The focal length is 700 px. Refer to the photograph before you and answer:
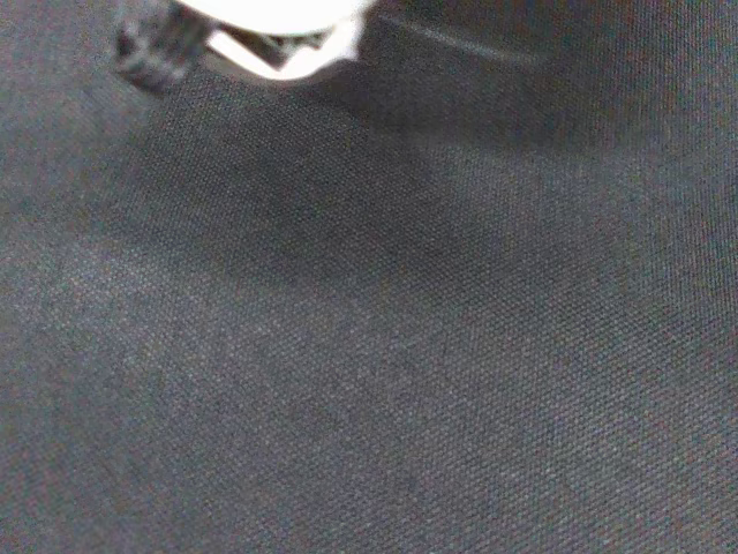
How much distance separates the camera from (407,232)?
122 mm

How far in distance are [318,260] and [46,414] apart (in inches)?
1.91

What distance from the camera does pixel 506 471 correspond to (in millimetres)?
107

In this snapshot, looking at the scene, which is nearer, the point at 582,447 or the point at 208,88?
the point at 582,447

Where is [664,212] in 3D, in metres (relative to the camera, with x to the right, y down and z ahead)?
(0.051, -0.011, 0.125)

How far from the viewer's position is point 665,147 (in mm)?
130

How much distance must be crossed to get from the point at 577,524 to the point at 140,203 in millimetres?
88

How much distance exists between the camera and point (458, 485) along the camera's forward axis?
0.106 m

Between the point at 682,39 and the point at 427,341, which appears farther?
the point at 682,39

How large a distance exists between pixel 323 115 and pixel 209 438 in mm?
62

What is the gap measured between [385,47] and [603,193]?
5.0 centimetres

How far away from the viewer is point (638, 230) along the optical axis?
0.405 feet

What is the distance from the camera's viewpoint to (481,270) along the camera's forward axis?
120mm

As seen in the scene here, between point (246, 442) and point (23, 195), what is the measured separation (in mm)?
59

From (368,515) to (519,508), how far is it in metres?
0.022

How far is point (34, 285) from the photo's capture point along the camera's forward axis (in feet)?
0.386

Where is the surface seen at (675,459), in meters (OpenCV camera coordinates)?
(0.046, 0.028, 0.108)

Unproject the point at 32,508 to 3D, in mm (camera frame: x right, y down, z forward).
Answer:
(-50, 34, 104)

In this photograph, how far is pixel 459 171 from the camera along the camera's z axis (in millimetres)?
127

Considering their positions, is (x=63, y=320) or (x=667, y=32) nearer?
(x=63, y=320)

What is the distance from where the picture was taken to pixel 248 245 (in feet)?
0.396
